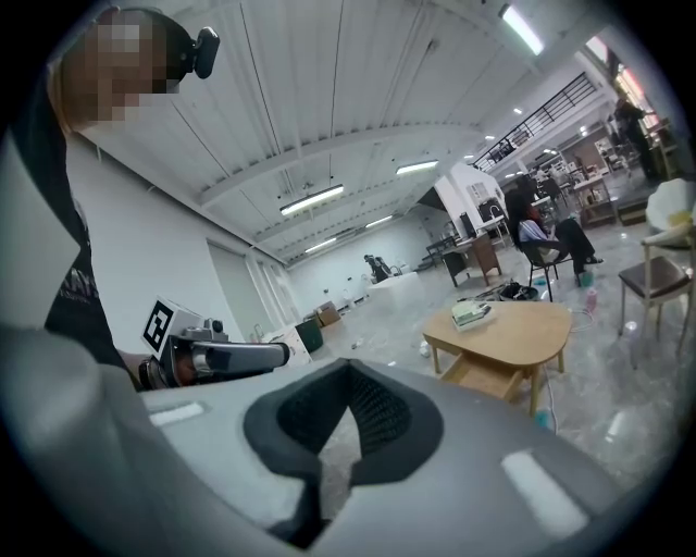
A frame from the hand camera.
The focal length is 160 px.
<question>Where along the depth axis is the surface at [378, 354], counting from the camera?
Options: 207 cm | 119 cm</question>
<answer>207 cm</answer>
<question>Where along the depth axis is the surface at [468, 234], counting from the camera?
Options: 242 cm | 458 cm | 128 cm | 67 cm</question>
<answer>458 cm</answer>
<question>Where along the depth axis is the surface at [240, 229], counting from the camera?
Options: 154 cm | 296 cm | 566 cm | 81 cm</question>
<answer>296 cm</answer>
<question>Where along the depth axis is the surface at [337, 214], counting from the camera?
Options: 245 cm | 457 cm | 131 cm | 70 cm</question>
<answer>457 cm</answer>
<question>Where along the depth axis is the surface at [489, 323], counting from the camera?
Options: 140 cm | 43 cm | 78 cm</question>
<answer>78 cm</answer>
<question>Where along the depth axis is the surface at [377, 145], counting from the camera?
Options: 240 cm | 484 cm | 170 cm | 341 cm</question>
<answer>240 cm</answer>
